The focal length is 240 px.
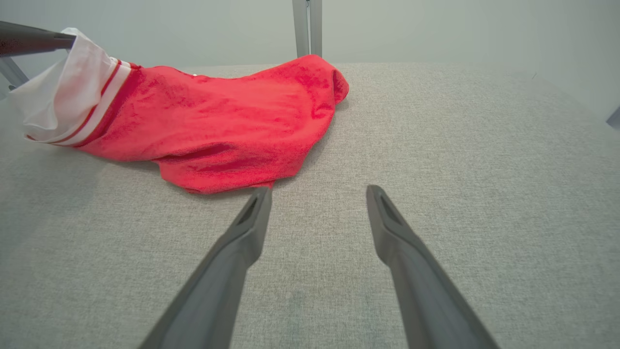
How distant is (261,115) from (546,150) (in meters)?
0.310

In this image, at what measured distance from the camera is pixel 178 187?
0.229 meters

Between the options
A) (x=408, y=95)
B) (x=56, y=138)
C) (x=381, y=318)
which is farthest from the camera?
(x=408, y=95)

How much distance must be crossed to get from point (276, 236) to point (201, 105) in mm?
151

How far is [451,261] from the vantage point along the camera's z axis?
0.180m

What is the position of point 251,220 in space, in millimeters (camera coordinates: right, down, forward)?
(-21, 17, 86)

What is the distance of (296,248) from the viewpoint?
18.9cm

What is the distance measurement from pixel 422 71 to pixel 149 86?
401 millimetres

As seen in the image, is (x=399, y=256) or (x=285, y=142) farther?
(x=285, y=142)

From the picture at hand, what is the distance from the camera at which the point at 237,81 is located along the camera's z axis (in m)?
0.315

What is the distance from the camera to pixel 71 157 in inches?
10.53

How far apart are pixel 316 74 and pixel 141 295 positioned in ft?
0.895

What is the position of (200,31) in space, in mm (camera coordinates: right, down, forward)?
(-316, -411, 674)

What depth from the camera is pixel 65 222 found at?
0.696 feet

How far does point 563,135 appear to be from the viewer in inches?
10.60

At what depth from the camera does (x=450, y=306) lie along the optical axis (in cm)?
5.8

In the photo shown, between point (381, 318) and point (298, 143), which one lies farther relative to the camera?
point (298, 143)

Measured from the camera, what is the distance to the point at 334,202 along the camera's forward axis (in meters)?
0.213

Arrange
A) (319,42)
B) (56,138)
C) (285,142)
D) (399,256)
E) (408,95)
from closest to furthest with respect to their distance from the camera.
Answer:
1. (399,256)
2. (285,142)
3. (56,138)
4. (408,95)
5. (319,42)

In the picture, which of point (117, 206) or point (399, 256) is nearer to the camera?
point (399, 256)

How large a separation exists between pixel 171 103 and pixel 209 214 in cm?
14.0

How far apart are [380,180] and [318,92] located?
4.99 inches

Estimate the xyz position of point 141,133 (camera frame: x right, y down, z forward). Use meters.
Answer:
(-0.179, -0.043, 0.249)
